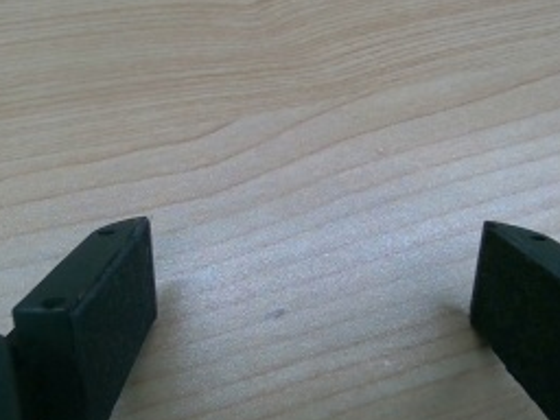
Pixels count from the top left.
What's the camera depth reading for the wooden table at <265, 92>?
Around 143 mm

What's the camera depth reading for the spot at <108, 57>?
Around 148 mm

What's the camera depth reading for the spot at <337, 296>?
Around 115 mm

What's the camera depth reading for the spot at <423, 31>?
Around 157 mm

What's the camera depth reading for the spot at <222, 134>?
Around 136 mm

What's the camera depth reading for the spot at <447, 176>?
Around 132 mm

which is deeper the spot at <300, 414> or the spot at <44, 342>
The spot at <300, 414>

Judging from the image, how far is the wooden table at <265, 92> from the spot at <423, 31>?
Around 58 mm

